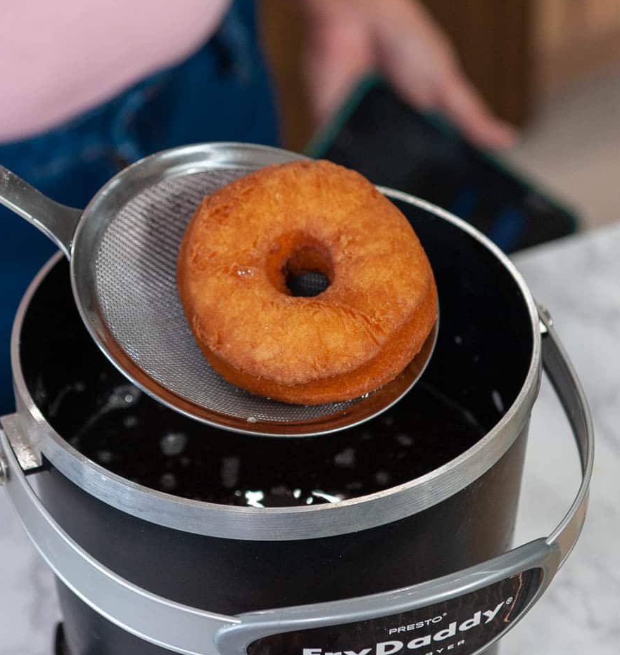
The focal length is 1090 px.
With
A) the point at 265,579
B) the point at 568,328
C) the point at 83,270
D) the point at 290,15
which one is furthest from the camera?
the point at 290,15

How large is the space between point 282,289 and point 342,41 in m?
0.65

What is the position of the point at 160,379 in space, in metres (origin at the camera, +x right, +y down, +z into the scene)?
(-0.07, 0.03, 0.55)

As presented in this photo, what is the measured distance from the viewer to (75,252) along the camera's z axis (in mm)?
560

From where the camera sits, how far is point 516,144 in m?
2.36

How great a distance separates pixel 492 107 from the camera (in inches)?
92.5

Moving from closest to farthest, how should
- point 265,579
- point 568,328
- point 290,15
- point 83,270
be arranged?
point 265,579, point 83,270, point 568,328, point 290,15

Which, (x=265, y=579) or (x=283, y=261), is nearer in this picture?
(x=265, y=579)

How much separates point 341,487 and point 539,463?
0.23 metres

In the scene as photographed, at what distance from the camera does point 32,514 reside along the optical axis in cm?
52

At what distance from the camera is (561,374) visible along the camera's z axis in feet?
1.76

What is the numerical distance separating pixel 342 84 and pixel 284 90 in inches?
37.3

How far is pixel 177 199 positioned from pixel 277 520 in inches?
9.9

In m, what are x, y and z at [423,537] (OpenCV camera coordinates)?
(0.05, 0.09, 0.46)

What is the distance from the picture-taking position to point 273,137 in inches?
46.2

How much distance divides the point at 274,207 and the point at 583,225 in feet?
5.22

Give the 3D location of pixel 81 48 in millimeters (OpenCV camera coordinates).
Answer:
(-178, -219, 853)

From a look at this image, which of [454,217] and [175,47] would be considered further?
[175,47]

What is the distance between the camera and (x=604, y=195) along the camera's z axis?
2227 mm

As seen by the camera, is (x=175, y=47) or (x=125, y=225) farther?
(x=175, y=47)

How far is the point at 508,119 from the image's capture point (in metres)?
2.38

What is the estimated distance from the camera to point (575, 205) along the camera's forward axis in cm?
219

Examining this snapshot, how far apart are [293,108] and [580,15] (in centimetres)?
69
